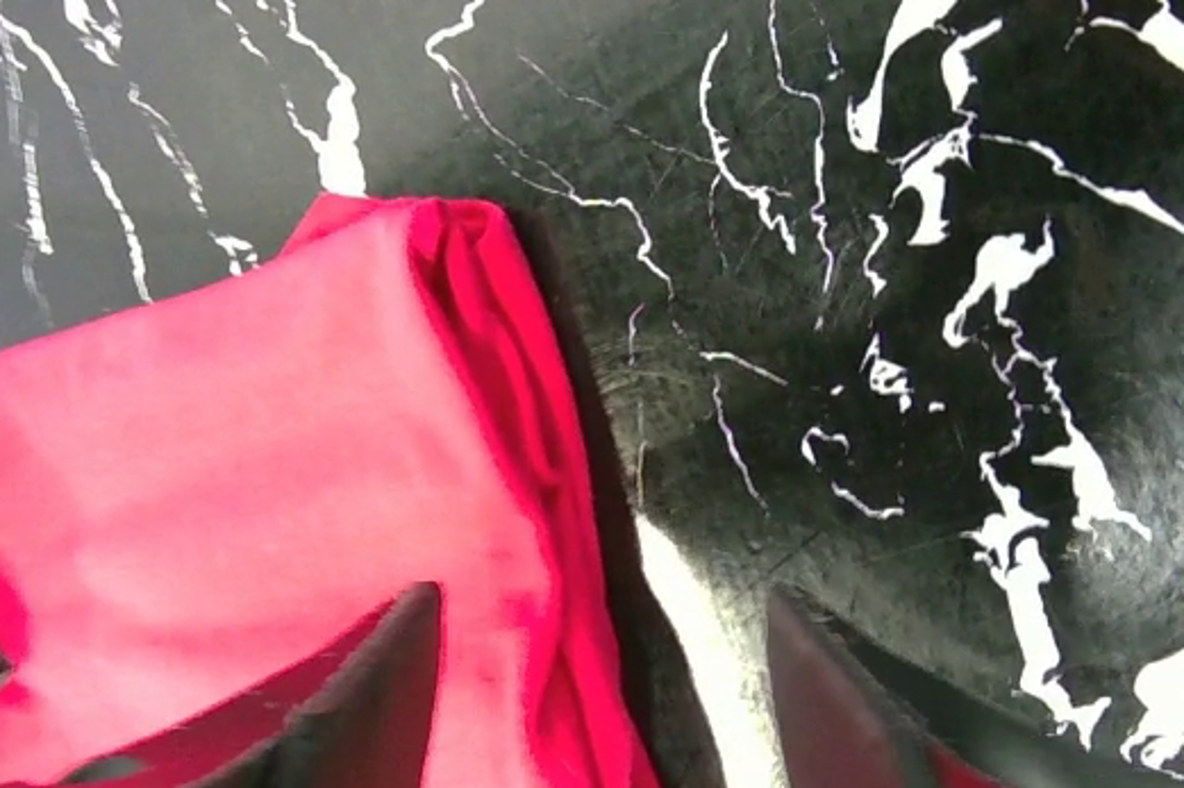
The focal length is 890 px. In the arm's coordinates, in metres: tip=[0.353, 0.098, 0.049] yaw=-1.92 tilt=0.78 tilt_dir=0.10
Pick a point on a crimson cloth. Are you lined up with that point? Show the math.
Crimson cloth: at (160, 498)
Where the gripper would land if lowered straight down: (676, 553)
Offset right in the image ≈ -0.117 m
Offset up in the image ≈ 0.008 m
Image right, in the arm's axes = (cos(yaw), sin(yaw)) = (cos(-1.92), sin(-1.92)) = (-0.342, -0.940)
Image up, in the arm's axes = (-sin(yaw), cos(yaw)) = (0.940, -0.342)
Move = offset right · image right + offset up · image up = -0.117 · (-0.342, -0.940) + 0.008 · (0.940, -0.342) = (0.048, 0.107) m
Target = tip + move = (0.353, 0.098) + (0.048, 0.107) = (0.401, 0.205) m
Distance to move = √(0.048² + 0.107²) = 0.117 m
Lined up (within 0.02 m)? 0.117 ≥ 0.02, so no
